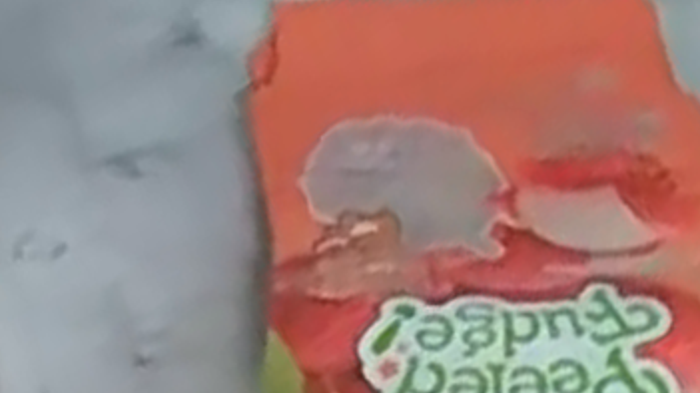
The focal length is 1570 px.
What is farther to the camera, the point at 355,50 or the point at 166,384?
the point at 355,50

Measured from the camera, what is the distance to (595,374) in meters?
0.50

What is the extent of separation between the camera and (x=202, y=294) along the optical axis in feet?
1.92

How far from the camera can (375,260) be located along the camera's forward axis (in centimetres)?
54.7

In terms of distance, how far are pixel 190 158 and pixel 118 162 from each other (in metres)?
0.03

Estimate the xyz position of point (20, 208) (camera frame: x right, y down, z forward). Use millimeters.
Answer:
(-128, 4, 605)

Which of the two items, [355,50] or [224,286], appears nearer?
[224,286]

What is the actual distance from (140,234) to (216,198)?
0.116 ft

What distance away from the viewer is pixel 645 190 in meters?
0.57

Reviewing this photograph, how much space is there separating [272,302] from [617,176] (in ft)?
0.46

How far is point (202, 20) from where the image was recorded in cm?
70.3

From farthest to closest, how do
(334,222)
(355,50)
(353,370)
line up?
(355,50) > (334,222) > (353,370)

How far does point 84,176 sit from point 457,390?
0.660 ft

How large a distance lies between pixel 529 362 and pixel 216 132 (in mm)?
204

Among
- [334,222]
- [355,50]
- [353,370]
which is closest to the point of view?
[353,370]

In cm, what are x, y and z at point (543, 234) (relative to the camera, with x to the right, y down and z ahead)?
(6.8, 1.3, 56.1)

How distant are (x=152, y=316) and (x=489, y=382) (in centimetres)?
14.3

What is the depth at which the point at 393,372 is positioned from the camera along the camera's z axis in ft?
1.65

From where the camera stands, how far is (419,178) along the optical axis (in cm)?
58.5

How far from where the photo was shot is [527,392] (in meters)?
0.50

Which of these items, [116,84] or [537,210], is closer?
[537,210]

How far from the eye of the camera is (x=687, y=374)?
1.623 feet

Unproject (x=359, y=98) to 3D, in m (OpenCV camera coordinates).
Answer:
(0.004, -0.038, 0.621)
